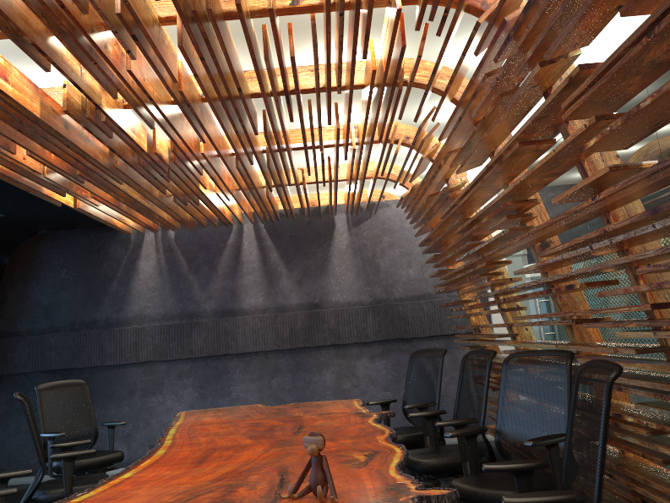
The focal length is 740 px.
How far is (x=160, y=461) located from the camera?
4.49 m

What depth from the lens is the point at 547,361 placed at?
14.8ft

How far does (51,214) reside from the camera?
28.2 feet

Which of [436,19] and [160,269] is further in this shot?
[160,269]

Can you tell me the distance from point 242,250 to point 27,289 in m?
2.84

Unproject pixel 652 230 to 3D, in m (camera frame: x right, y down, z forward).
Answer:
(1.19, -0.08, 2.83)

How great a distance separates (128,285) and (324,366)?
2.76m

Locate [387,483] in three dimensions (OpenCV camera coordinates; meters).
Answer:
(0.22, 0.94, 3.28)

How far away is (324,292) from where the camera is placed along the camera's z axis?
989 centimetres

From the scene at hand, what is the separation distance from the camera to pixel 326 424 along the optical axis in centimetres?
553

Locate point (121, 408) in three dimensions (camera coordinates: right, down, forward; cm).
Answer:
(-268, 193, 973)

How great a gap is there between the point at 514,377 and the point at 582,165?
1.59m

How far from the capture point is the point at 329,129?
6.74 m

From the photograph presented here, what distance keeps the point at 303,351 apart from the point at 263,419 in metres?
3.55

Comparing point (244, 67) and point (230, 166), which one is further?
point (230, 166)

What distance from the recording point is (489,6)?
372cm

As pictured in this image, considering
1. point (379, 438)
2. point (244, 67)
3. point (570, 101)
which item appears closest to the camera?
point (570, 101)

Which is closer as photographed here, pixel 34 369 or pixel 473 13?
pixel 473 13

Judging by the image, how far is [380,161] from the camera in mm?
6820

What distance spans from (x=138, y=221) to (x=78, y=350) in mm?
1983

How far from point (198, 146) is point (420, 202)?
2531 millimetres

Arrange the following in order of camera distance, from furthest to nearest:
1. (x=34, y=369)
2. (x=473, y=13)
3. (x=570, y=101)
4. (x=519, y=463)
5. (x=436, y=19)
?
(x=34, y=369) → (x=436, y=19) → (x=473, y=13) → (x=519, y=463) → (x=570, y=101)

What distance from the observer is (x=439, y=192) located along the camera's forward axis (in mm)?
6914
